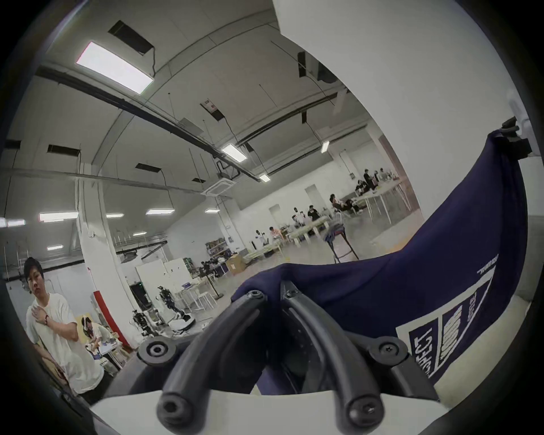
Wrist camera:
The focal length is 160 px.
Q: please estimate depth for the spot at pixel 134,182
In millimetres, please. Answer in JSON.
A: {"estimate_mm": 3575}
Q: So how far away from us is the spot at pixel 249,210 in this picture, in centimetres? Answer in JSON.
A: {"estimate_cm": 869.4}
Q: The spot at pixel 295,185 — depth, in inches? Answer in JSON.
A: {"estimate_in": 328.7}
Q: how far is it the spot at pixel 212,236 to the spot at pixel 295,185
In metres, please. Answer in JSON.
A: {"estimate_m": 5.345}
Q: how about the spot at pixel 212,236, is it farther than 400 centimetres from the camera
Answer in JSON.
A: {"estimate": true}
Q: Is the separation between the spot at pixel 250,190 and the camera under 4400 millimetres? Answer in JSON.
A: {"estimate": false}
